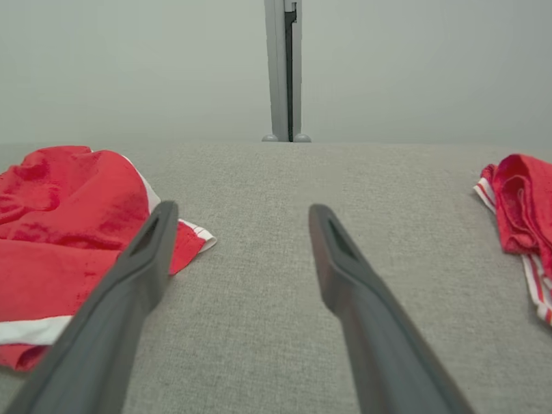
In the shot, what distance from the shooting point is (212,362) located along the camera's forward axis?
19.4 cm

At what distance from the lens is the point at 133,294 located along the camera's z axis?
0.236ft

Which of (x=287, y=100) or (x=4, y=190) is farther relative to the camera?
(x=287, y=100)

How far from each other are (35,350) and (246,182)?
230mm

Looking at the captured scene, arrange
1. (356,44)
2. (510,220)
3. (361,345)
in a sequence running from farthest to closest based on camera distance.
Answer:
(356,44) > (510,220) > (361,345)

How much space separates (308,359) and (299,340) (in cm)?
1.2

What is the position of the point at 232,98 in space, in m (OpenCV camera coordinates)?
(-0.096, -0.237, 0.713)

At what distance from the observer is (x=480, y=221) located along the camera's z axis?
290 millimetres

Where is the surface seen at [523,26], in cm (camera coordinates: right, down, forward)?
(41.2, -30.2, 56.6)

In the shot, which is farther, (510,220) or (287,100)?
(287,100)

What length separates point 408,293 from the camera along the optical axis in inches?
9.03

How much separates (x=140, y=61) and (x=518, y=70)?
2.401 feet

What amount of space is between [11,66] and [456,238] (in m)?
0.994

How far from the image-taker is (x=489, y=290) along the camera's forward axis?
23.2 centimetres

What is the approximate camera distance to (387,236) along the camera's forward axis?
0.275m

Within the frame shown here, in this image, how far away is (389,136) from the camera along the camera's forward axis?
28.44 inches

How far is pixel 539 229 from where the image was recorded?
0.809ft

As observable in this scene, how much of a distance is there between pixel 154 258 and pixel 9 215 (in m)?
0.258

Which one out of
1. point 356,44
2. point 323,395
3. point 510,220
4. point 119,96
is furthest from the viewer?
point 119,96

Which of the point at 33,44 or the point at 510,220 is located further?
the point at 33,44

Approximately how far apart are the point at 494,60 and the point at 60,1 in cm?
85.6

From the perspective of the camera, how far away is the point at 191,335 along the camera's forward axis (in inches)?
8.13

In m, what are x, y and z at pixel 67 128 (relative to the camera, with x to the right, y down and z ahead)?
(-0.550, -0.209, 0.828)
